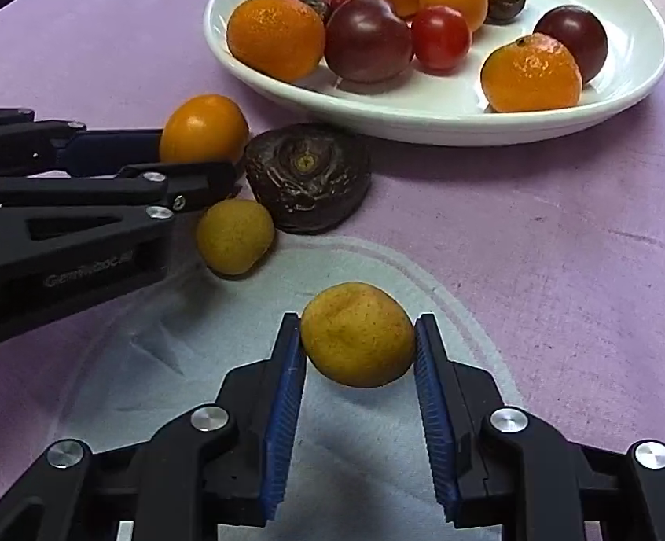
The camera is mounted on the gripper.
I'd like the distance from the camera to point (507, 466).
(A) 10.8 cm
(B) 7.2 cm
B
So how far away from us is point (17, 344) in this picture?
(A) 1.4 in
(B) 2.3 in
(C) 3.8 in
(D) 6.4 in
D
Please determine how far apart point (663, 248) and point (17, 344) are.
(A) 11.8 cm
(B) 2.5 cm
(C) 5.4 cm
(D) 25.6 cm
D
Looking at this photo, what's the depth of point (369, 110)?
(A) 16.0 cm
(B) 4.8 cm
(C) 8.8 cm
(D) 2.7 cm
A
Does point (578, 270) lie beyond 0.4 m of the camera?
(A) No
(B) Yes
A
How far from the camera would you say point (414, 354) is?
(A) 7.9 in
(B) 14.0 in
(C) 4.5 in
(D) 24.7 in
C
